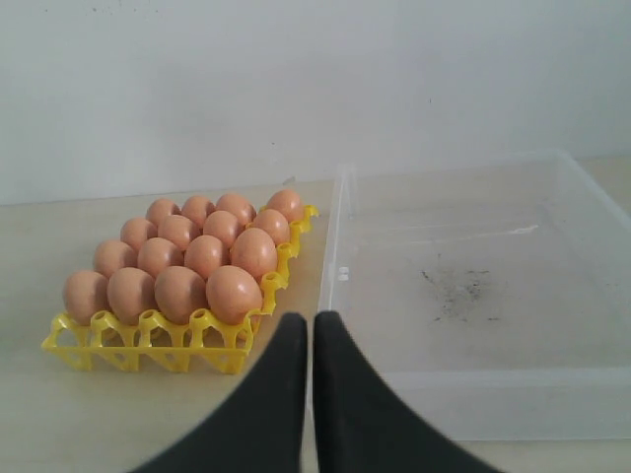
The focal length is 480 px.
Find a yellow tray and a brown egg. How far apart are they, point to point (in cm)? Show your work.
Yellow tray: pixel (119, 344), depth ≈ 43.1 cm
Brown egg: pixel (233, 293), depth ≈ 39.8 cm
Gap in the image plane ≈ 11.6 cm
Depth gap = 43.1 - 39.8 = 3.3 cm
Straight-line distance = sqrt(gap in the image plane^2 + depth gap^2) = sqrt(11.6^2 + 3.3^2) = 12.1 cm
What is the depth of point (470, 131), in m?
0.636
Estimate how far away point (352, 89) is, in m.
0.634
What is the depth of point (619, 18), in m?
0.539
